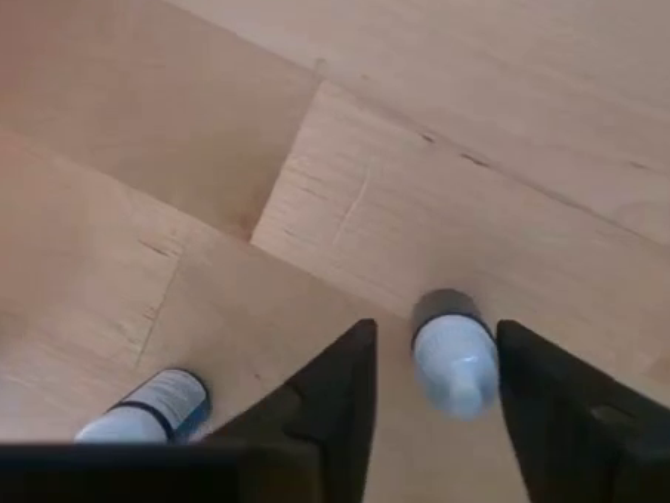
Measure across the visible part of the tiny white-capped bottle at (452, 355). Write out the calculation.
Real size ≈ 1.7 cm
Opposite edges: (413, 355), (496, 355)
Size in the image = 496 − 413 = 83 px
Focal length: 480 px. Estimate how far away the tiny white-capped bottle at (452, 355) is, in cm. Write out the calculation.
Distance from the camera = focal length × real size / size in the image = 480 × 1.7 / 83 = 9.8 cm
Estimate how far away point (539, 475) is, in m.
0.082
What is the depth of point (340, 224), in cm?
12.8
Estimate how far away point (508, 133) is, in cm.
12.4
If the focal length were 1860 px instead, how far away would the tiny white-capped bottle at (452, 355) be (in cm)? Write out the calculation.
Distance from the camera = focal length × real size / size in the image = 1860 × 1.7 / 83 = 38.1 cm
